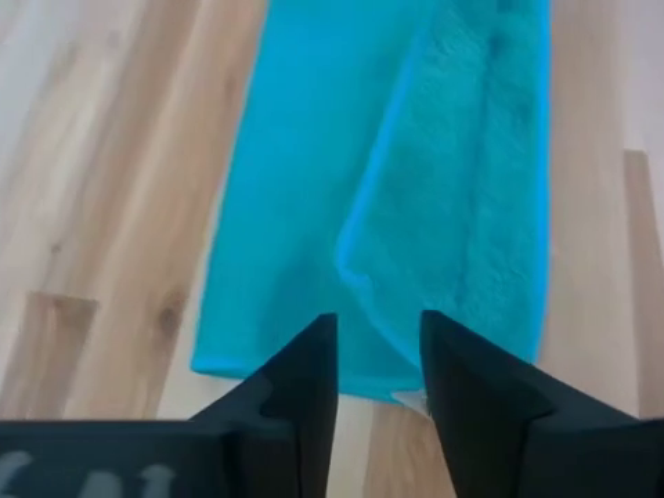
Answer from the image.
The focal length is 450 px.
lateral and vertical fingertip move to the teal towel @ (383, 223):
Right by 1 centimetre and up by 0 centimetres.
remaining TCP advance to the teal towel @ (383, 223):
9 centimetres.
